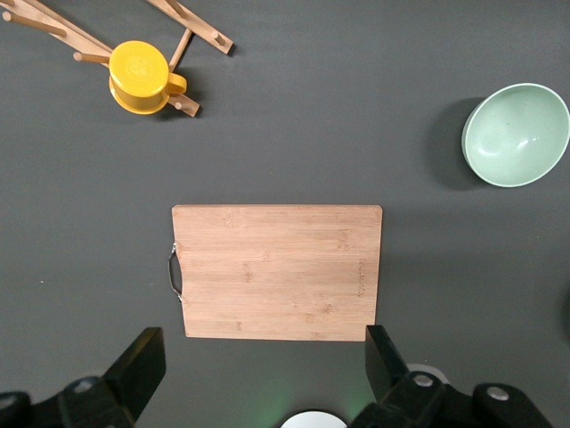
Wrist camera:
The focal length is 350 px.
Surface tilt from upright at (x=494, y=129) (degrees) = 87 degrees
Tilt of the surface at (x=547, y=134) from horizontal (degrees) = 60 degrees
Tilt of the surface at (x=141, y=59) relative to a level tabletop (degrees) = 28 degrees
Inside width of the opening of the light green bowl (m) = 0.125 m
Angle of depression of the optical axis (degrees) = 75 degrees
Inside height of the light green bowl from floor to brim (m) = 0.043 m
